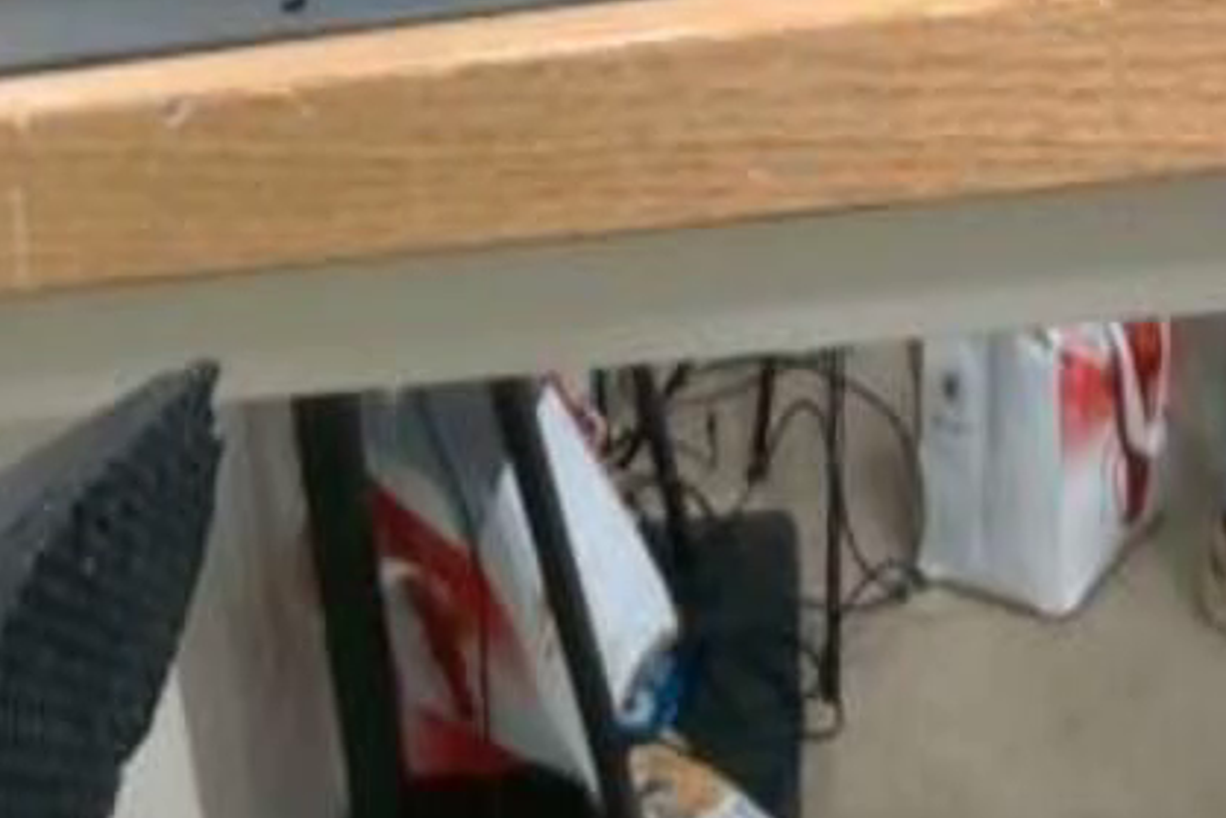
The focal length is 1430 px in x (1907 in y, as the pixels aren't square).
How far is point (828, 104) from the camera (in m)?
0.200
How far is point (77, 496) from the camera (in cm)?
9.0
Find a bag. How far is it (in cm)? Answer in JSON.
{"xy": [1045, 423], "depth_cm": 160.1}
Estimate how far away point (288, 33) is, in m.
0.236
